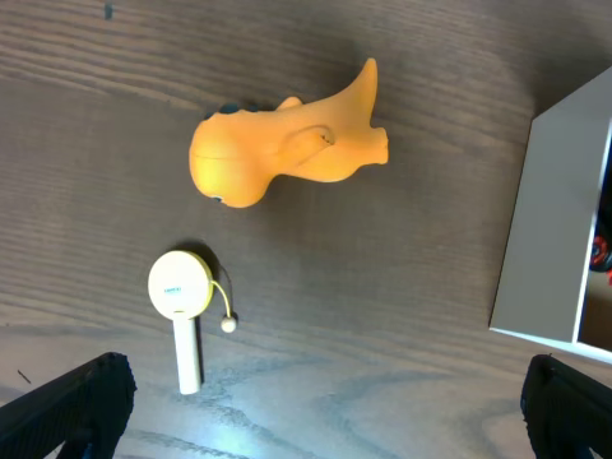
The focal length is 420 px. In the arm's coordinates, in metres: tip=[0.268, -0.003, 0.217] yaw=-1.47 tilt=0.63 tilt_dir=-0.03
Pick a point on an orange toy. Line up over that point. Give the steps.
Orange toy: at (314, 140)
Going straight down, the gripper lands at: (290, 322)
Error right in the image ≈ 0.010 m
Error up in the image ≈ 0.116 m
Image right, in the arm's axes = (cos(yaw), sin(yaw)) = (cos(-1.47), sin(-1.47)) = (0.101, -0.995)
Image up, in the arm's axes = (-sin(yaw), cos(yaw)) = (0.995, 0.101)
Move = error right · image right + error up · image up = 0.010 · (0.101, -0.995) + 0.116 · (0.995, 0.101) = (0.116, 0.002) m
New position = tip + move = (0.268, -0.003) + (0.116, 0.002) = (0.384, -0.001) m
Length of the move = √(0.116² + 0.002²) = 0.116 m
Lined up already (within 0.02 m)? 0.116 ≥ 0.02, so no
